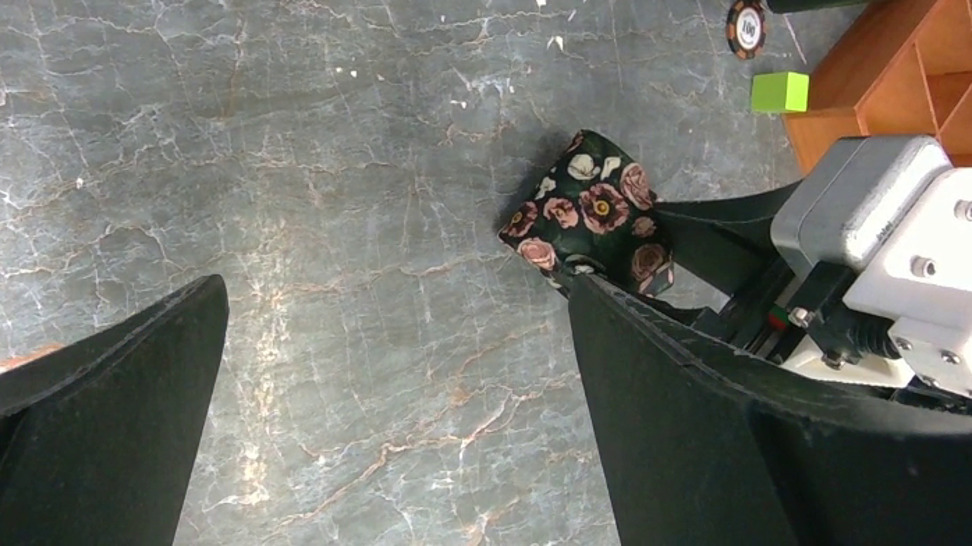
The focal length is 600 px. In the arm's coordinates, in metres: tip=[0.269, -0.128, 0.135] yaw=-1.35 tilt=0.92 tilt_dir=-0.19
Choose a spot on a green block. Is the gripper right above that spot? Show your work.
Green block: at (779, 87)
Going straight down, the gripper lands at: (262, 240)
Gap right in the image ~ 0.342 m
Gap up in the image ~ 0.085 m
Image right, in the arm's axes = (cos(yaw), sin(yaw)) = (cos(-1.35), sin(-1.35)) = (0.219, -0.976)
Image up, in the arm's axes = (-sin(yaw), cos(yaw)) = (0.976, 0.219)
Move = gap right * image right + gap up * image up = 0.342 * (0.219, -0.976) + 0.085 * (0.976, 0.219) = (0.158, -0.315) m
Goal = tip + move = (0.269, -0.128) + (0.158, -0.315) = (0.427, -0.443) m
Distance to move = sqrt(0.158**2 + (-0.315)**2) = 0.352 m
Lined up (within 0.02 m)? 0.352 >= 0.02, so no
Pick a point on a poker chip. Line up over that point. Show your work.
Poker chip: at (745, 16)
Going straight down, the gripper lands at: (262, 240)
Gap right in the image ~ 0.325 m
Gap up in the image ~ 0.132 m
Image right, in the arm's axes = (cos(yaw), sin(yaw)) = (cos(-1.35), sin(-1.35)) = (0.219, -0.976)
Image up, in the arm's axes = (-sin(yaw), cos(yaw)) = (0.976, 0.219)
Move = gap right * image right + gap up * image up = 0.325 * (0.219, -0.976) + 0.132 * (0.976, 0.219) = (0.200, -0.288) m
Goal = tip + move = (0.269, -0.128) + (0.200, -0.288) = (0.469, -0.416) m
Distance to move = sqrt(0.200**2 + (-0.288)**2) = 0.351 m
Lined up before the move (within 0.02 m)? 0.351 >= 0.02, so no
